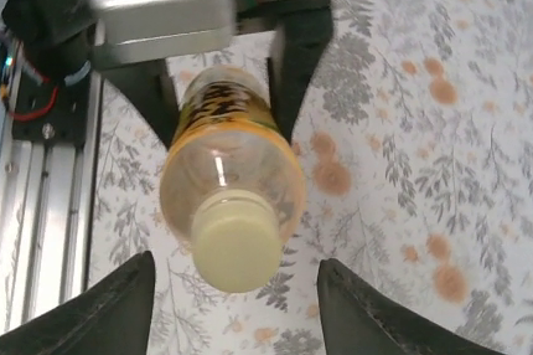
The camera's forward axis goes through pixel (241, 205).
> What is the 3D position of the bottle relative to the camera, given as x, y, z in centimeters with axes x right, y forward, z up?
[-0.4, 18.5, 0.7]
